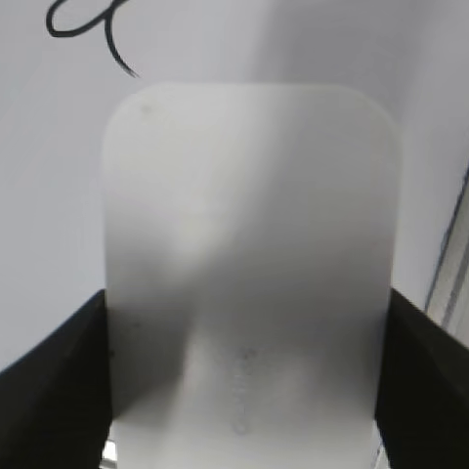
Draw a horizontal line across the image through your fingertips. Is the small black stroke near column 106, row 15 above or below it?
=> above
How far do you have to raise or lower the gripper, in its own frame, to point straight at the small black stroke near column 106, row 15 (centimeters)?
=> up: 6.4 cm
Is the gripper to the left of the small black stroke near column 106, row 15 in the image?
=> nope
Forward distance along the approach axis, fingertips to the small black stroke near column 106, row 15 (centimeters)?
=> 19.1 cm
